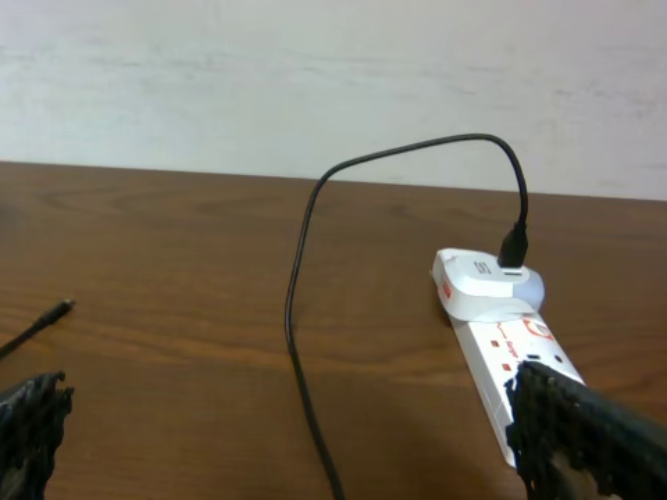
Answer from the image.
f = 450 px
Operator: Depth to the black plug at (512, 254), please.
Options: 14.3 cm | 22.3 cm | 34.7 cm | 9.2 cm
Robot: 34.7 cm
